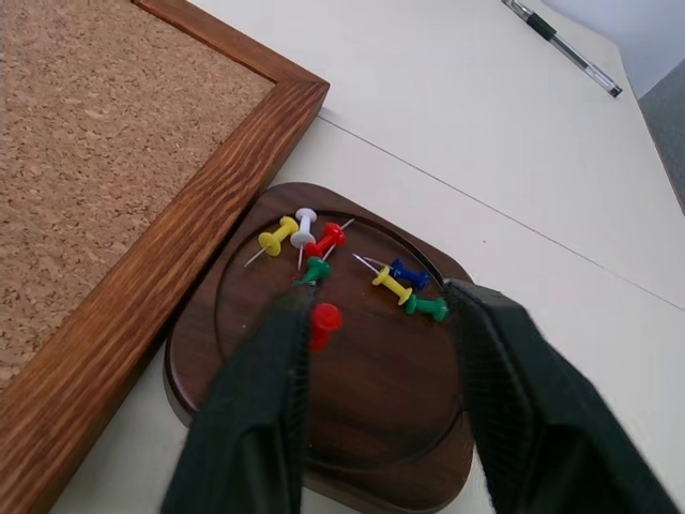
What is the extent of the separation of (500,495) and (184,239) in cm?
9.8

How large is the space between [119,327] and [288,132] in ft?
0.314

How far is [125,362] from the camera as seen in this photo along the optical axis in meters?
0.097

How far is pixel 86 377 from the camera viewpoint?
3.64 inches

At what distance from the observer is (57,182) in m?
0.116

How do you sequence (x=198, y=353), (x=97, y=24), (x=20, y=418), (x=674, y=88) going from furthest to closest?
1. (x=674, y=88)
2. (x=97, y=24)
3. (x=198, y=353)
4. (x=20, y=418)

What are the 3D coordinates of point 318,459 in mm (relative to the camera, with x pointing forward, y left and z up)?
(109, 5, -52)

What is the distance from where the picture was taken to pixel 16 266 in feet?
0.331

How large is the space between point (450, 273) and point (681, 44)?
54.5cm

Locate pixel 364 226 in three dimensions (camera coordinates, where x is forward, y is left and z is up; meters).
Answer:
(0.160, -0.011, 0.012)

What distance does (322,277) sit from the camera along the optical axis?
140 mm

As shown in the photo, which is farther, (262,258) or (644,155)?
(644,155)

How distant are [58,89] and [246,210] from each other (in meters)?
0.071

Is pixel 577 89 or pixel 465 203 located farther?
pixel 577 89

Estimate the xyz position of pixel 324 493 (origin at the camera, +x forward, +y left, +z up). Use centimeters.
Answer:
(11.3, 0.3, -6.4)

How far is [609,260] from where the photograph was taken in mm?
238

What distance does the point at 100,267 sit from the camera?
10.9 centimetres

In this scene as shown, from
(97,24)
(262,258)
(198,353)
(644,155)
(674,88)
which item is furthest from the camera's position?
(674,88)

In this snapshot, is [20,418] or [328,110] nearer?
[20,418]

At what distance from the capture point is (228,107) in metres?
0.160

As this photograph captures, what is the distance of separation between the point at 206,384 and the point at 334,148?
0.398 feet

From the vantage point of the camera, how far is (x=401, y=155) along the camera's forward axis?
0.212 m

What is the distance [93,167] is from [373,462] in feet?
0.382
